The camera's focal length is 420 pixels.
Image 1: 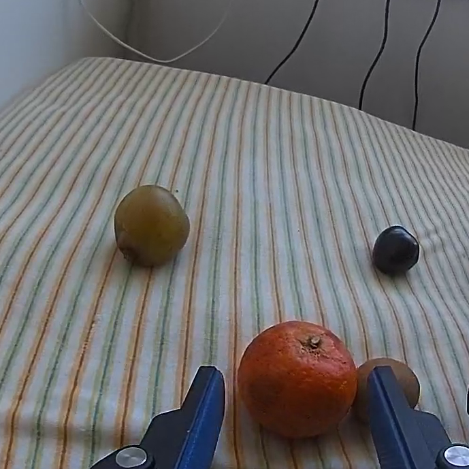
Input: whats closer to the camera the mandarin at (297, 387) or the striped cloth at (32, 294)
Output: The mandarin
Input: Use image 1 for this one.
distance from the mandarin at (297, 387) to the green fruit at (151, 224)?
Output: 91 mm
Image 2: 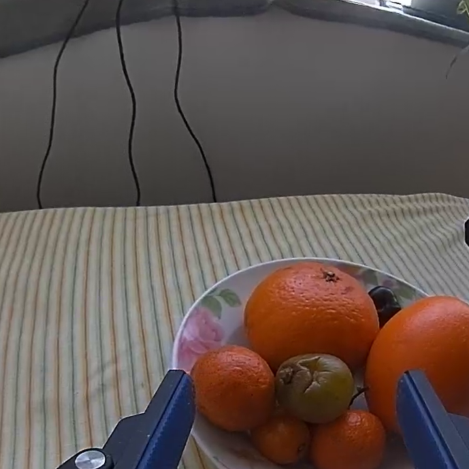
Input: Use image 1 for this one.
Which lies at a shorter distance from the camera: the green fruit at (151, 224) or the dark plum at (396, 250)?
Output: The green fruit
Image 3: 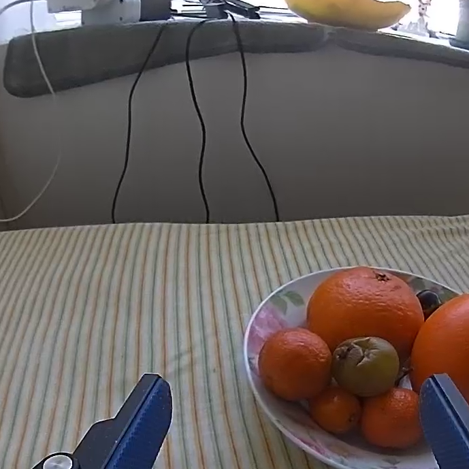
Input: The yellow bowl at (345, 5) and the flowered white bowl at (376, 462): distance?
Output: 510 mm
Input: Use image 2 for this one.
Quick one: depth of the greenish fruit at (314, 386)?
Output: 171 mm
